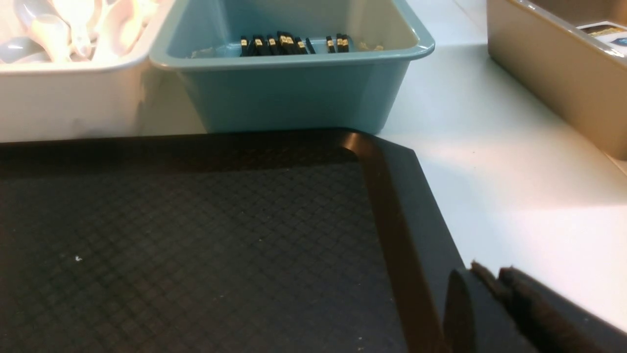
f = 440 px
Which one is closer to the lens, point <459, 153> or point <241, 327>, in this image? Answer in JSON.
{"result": "point <241, 327>"}
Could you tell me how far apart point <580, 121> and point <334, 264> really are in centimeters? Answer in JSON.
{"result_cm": 28.8}
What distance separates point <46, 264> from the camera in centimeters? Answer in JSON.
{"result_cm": 29.7}
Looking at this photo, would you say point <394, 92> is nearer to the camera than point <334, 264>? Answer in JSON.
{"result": false}
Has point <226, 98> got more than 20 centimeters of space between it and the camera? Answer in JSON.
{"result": true}
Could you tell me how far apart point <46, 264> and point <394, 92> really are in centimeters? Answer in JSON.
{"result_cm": 29.2}
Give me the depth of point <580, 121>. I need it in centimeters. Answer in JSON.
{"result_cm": 41.7}
